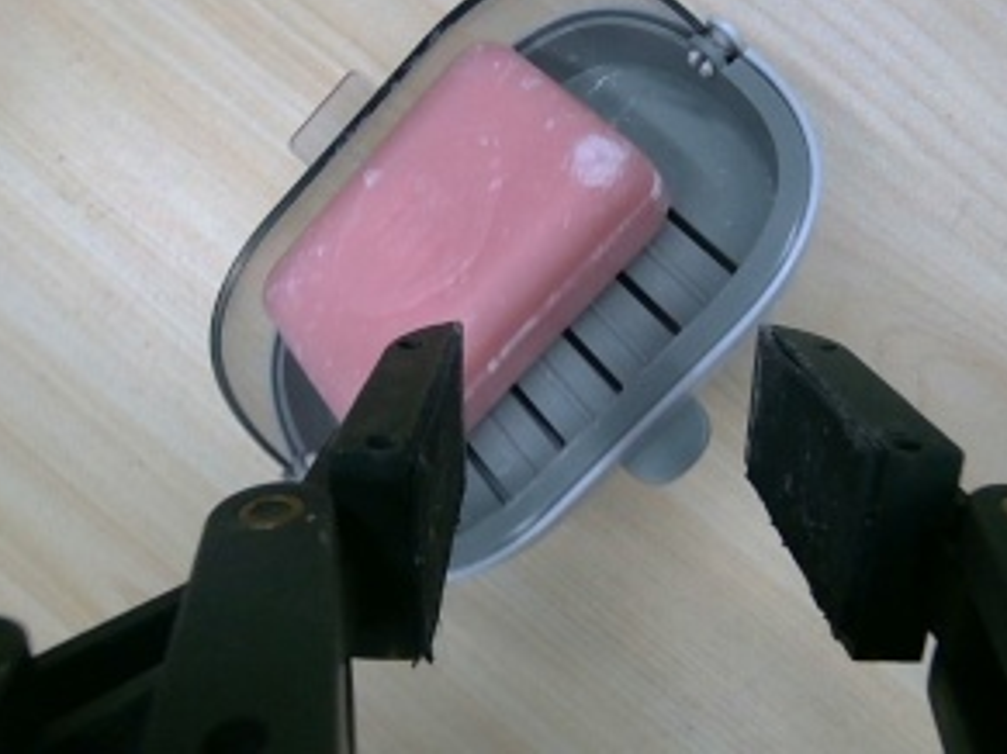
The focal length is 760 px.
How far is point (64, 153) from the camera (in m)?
0.211
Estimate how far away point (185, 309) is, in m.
0.212
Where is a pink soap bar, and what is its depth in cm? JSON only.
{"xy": [500, 209], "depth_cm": 16.0}
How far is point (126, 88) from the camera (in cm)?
20.7
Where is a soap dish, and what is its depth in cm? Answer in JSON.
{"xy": [666, 313], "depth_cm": 17.4}
